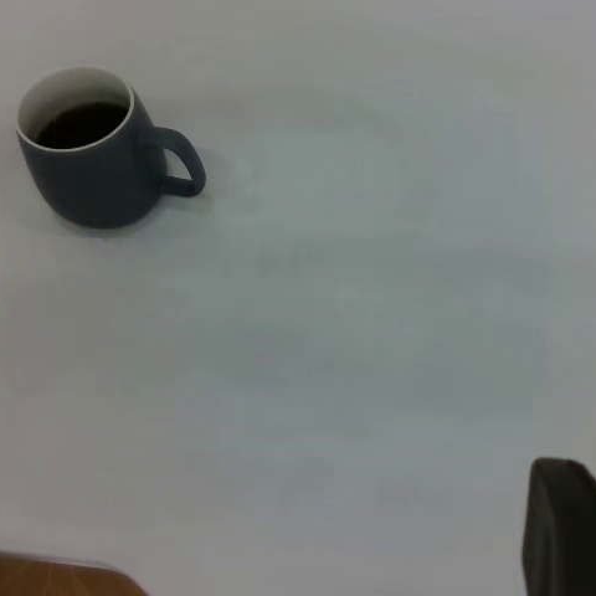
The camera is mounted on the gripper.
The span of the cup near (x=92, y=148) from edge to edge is 9.7 centimetres.
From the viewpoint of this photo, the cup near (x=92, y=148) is 50.6 centimetres away.
